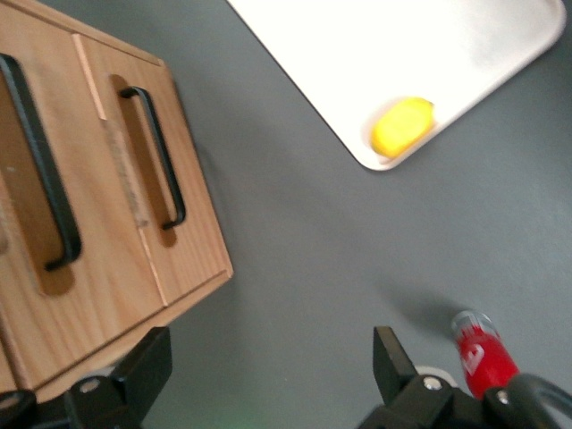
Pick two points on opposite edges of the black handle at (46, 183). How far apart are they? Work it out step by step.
Physical span ~ 15.2 cm
Endpoints: (21, 68), (65, 263)
Span in pixels = sqrt((65 - 21)**2 + (263 - 68)**2) = 200 px
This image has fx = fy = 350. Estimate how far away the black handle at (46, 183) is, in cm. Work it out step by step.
Depth = focal length * physical span / span in pixels = 350 * 15.2 / 200 = 26.6 cm
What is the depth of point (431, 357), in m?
0.474
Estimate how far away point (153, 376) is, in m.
0.122
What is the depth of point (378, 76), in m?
0.433
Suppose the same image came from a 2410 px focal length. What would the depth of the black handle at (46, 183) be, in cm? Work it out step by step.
Depth = focal length * physical span / span in pixels = 2410 * 15.2 / 200 = 183.2 cm
